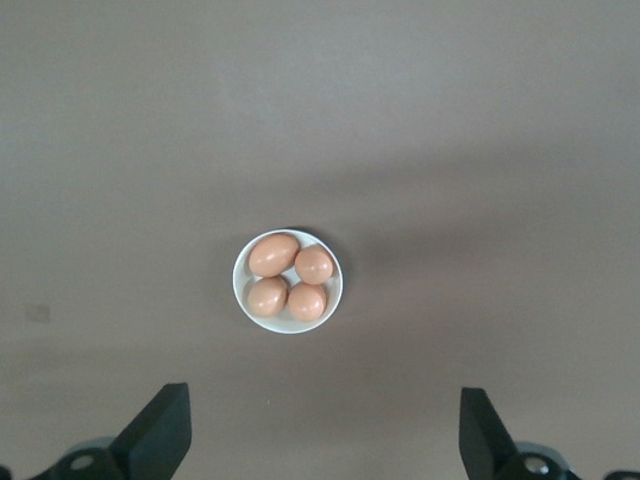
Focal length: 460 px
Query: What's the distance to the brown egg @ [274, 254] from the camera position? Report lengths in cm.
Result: Approximately 50.1 cm
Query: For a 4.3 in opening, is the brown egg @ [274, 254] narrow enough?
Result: Yes
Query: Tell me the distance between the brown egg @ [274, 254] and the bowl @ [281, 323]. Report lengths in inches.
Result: Approximately 3.2 in
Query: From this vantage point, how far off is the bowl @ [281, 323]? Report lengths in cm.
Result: Approximately 51.9 cm
